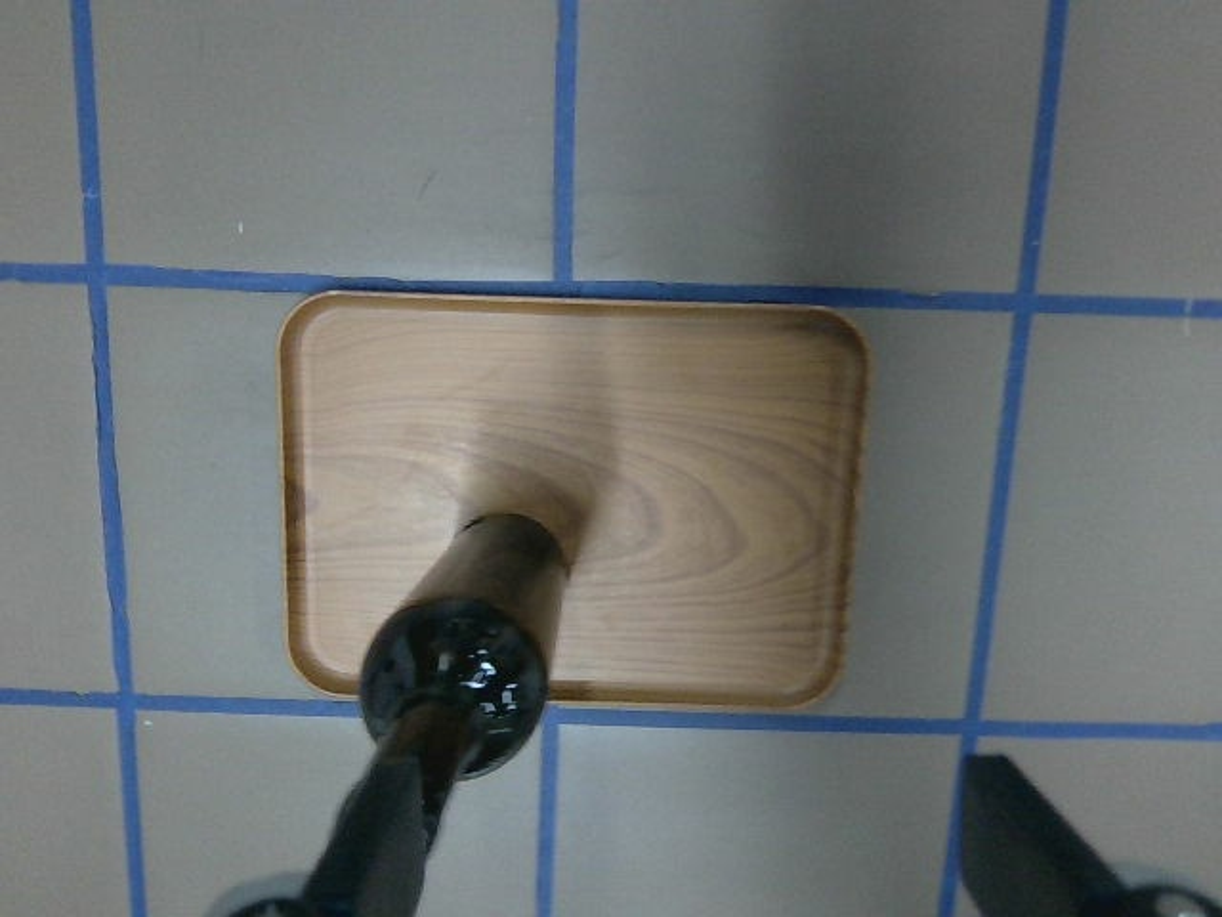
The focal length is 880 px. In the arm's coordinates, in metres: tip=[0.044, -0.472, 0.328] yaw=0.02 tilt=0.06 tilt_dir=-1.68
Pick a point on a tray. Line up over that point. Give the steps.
Tray: pixel (680, 440)
Going straight down, the gripper lands at: (643, 468)
Offset right in the image ≈ 0.020 m
Offset up in the image ≈ 0.015 m
Image right, in the arm's axes = (cos(yaw), sin(yaw)) = (cos(0.02), sin(0.02)) = (1.000, 0.020)
Image up, in the arm's axes = (-sin(yaw), cos(yaw)) = (-0.020, 1.000)
Move = offset right × image right + offset up × image up = 0.020 × (1.000, 0.020) + 0.015 × (-0.020, 1.000) = (0.020, 0.015) m
Target = tip + move = (0.044, -0.472) + (0.020, 0.015) = (0.064, -0.457) m
Distance to move = √(0.020² + 0.015²) = 0.025 m
Lined up before the move (within 0.02 m)? 0.025 ≥ 0.02, so no
